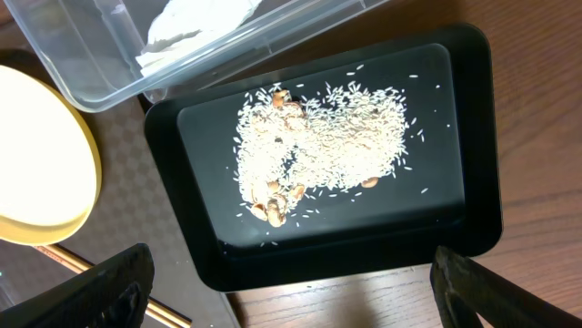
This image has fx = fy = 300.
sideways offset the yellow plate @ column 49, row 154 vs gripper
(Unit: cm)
left 25.1 cm

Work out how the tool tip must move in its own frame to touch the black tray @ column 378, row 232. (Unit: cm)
right 8.9 cm, then down 11.4 cm, then forward 16.7 cm

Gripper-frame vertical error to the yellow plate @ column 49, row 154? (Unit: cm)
down 4.8 cm

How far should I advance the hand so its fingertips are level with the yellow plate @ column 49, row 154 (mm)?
208 mm

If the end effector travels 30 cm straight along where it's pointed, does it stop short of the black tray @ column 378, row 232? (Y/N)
N

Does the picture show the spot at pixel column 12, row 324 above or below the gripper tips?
below

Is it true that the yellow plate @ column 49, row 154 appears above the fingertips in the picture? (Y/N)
Y

